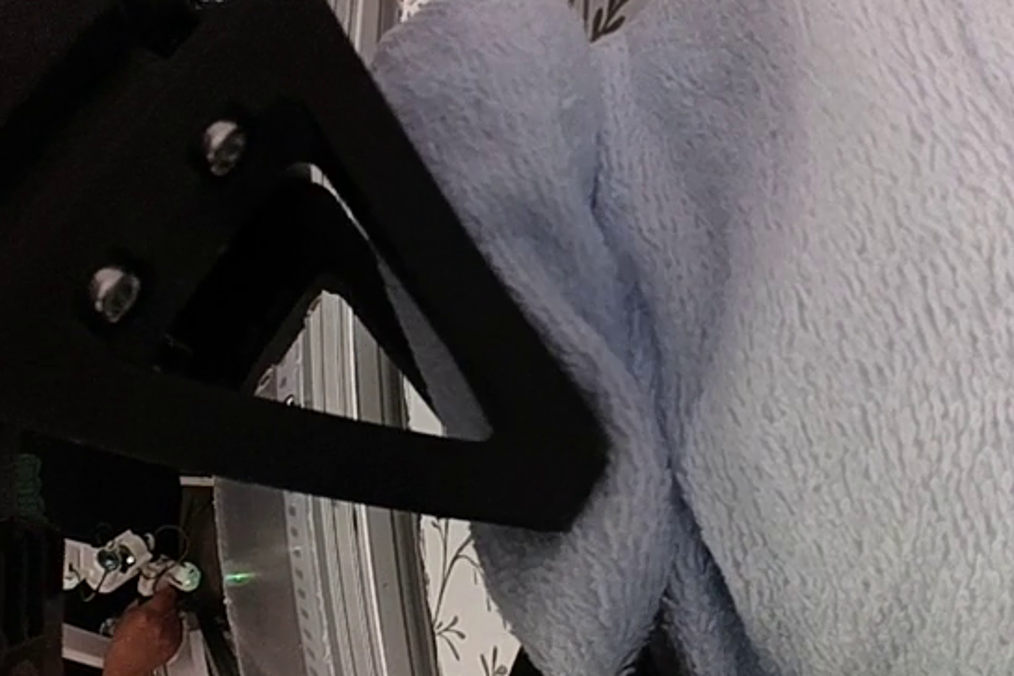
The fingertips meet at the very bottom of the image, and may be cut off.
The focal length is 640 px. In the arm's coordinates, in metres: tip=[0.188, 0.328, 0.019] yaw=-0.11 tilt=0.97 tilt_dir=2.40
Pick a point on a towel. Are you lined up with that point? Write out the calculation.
Towel: at (828, 222)
Going straight down, the gripper lands at: (616, 654)
Offset right in the picture ≈ 0.039 m
Offset up in the picture ≈ 0.065 m
Picture right, in the arm's axes = (cos(yaw), sin(yaw)) = (cos(-0.11), sin(-0.11)) = (0.994, -0.110)
Picture up, in the arm's axes = (-sin(yaw), cos(yaw)) = (0.110, 0.994)
Move = offset right × picture right + offset up × picture up = 0.039 × (0.994, -0.110) + 0.065 × (0.110, 0.994) = (0.046, 0.060) m
Goal = tip + move = (0.188, 0.328) + (0.046, 0.060) = (0.234, 0.388) m
Length of the move = √(0.046² + 0.060²) = 0.076 m
Lined up (within 0.02 m)? 0.076 ≥ 0.02, so no
